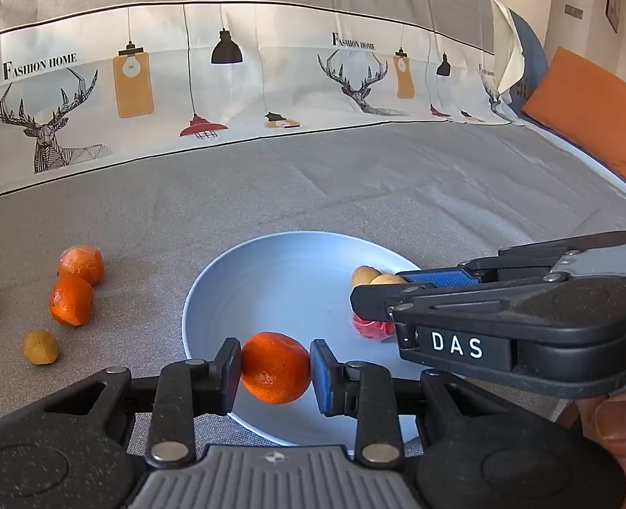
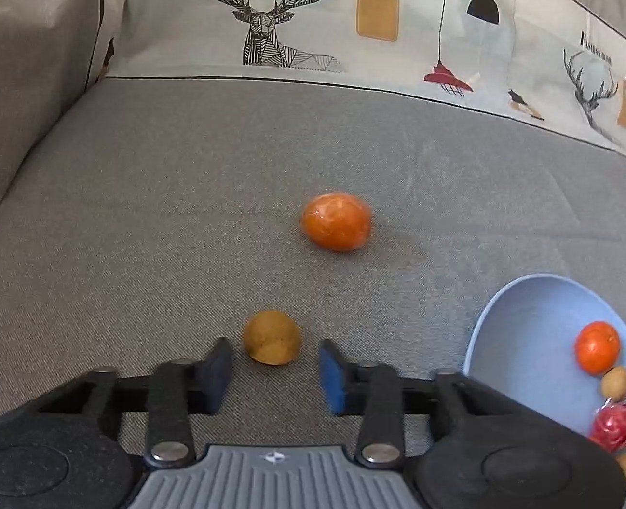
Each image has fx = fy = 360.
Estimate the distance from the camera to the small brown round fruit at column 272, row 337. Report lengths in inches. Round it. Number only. 6
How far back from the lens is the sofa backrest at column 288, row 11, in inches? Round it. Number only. 15
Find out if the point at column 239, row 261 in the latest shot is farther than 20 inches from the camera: no
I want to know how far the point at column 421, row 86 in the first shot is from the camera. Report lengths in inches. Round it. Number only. 32
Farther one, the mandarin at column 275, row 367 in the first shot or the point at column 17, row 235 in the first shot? point at column 17, row 235 in the first shot
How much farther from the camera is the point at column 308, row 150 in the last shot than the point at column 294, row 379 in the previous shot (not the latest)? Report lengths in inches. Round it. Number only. 6
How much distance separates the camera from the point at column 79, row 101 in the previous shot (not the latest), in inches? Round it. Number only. 17
